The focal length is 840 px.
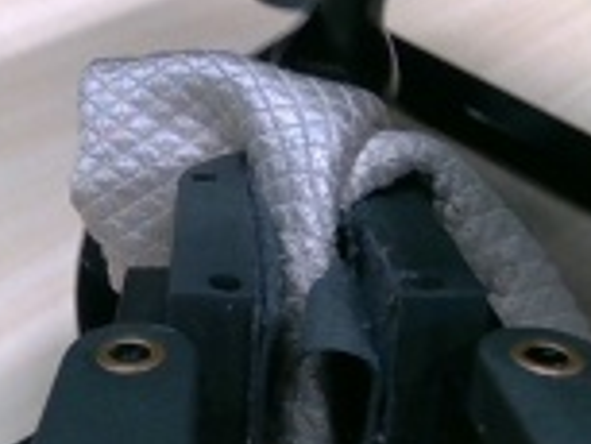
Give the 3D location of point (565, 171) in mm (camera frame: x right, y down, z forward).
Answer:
(107, -21, 346)

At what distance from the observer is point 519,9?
44.1 cm

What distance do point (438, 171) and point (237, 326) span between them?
42 millimetres

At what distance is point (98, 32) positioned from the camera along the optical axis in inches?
15.18

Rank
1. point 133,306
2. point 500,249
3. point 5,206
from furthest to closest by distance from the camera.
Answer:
point 5,206
point 500,249
point 133,306

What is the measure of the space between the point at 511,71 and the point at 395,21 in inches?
2.42

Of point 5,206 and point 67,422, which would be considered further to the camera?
point 5,206

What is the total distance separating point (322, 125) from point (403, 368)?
0.035 metres

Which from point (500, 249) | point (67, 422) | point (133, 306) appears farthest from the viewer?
point (500, 249)

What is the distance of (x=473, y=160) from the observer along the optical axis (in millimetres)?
358

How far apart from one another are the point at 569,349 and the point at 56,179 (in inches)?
10.59

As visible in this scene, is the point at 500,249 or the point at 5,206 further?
the point at 5,206

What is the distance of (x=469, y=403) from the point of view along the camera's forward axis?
7.6cm

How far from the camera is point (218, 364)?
0.258 ft

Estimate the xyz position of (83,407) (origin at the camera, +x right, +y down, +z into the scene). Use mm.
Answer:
(-16, 14, 64)

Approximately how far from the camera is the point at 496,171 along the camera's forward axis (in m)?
0.354

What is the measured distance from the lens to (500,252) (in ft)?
0.361

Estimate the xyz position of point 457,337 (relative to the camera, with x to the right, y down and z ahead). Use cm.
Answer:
(1.5, 1.1, 8.1)

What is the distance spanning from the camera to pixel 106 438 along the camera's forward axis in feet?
0.199

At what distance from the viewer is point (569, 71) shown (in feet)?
1.338

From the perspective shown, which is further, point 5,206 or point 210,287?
point 5,206

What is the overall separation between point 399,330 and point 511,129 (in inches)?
11.52
